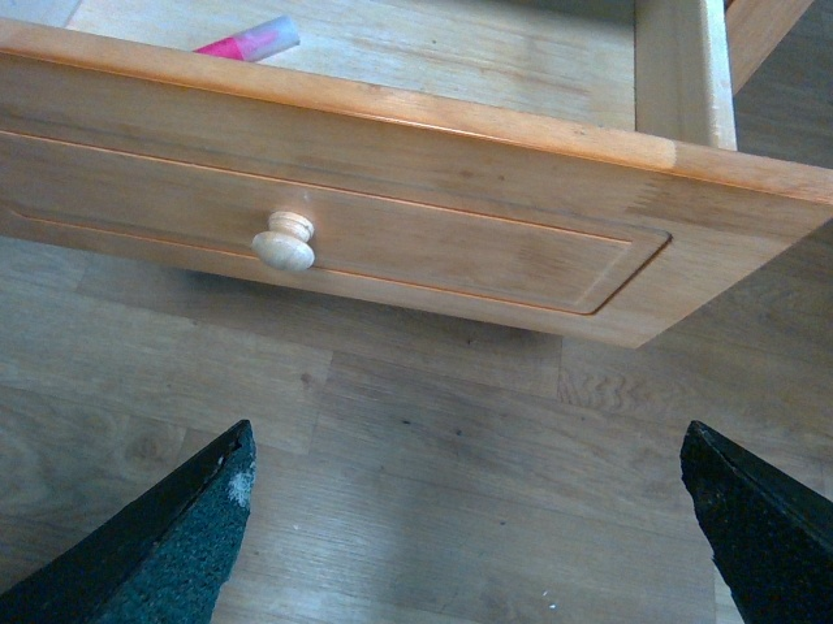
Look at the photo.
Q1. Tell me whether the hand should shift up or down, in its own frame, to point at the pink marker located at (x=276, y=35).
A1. up

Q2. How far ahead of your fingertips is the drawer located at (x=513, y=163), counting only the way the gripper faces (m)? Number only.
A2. 0.090

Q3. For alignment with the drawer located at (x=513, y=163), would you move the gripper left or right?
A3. right

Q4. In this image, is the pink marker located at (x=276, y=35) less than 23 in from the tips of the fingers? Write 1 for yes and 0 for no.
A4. 1

